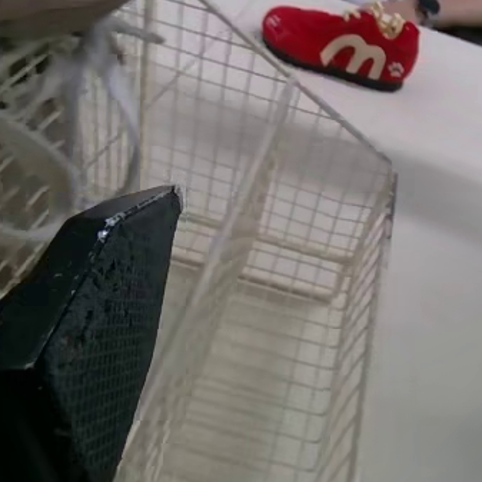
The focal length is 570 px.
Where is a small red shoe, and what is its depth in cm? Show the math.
Position in the image: (366, 47)
Edge pixels: (266, 15), (416, 58)
Span in the image = √((416 − 266)² + (58 − 15)²) = 156 px
Physical span ≈ 16.2 cm
Depth = focal length × physical span / span in the image = 570 × 16.2 / 156 = 59.2 cm
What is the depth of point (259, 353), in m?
0.316
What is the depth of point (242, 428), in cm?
28.1
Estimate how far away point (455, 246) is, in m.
0.421
